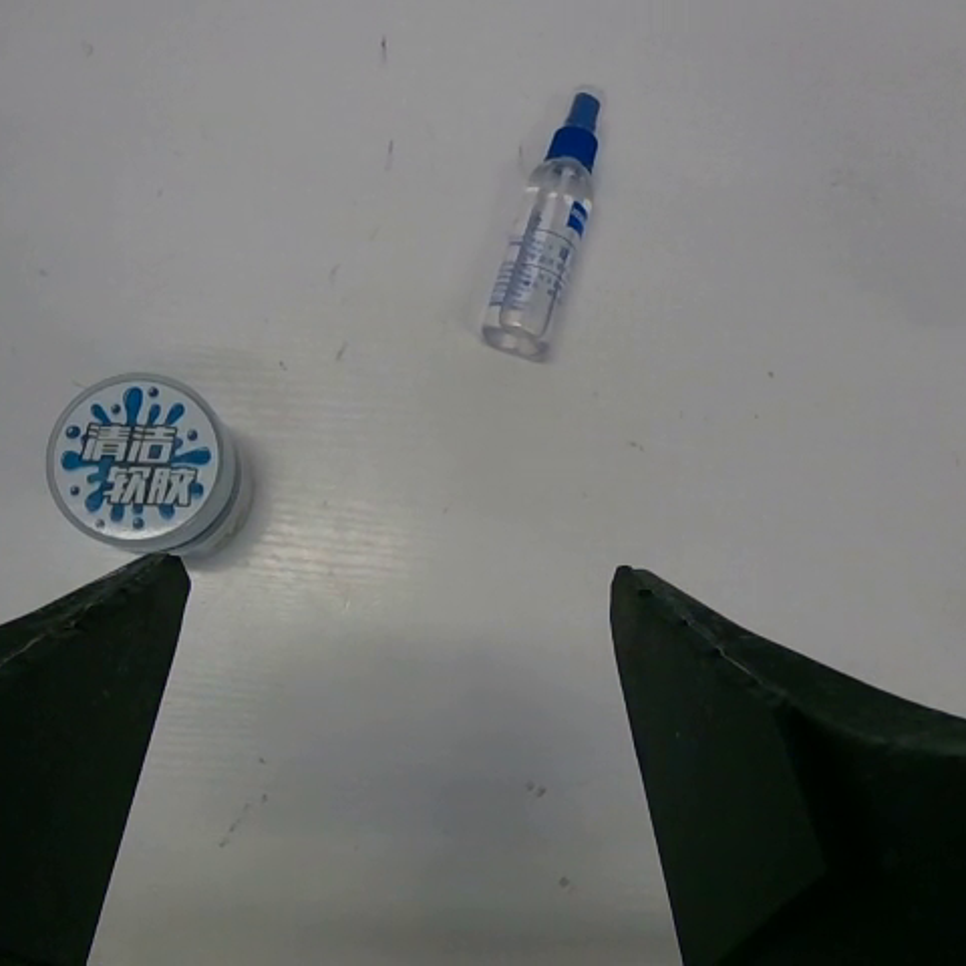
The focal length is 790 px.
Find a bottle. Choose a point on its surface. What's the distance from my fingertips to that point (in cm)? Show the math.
Where the fingertips would meet: at (392, 579), depth ~ 14.9 cm
Bottle: at (530, 290), depth ~ 34.6 cm
Forward = object depth - fingertip depth = 34.6 - 14.9 = 19.7 cm
Right of the fingertips ~ 5.2 cm
Down from the fingertips ~ -10.4 cm
Distance = sqrt(forward**2 + right**2 + down**2) = sqrt(19.7**2 + 5.2**2 + (-10.4)**2) = 22.9 cm
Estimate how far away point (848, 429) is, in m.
0.378
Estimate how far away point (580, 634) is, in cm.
35.3
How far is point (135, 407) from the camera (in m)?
0.283
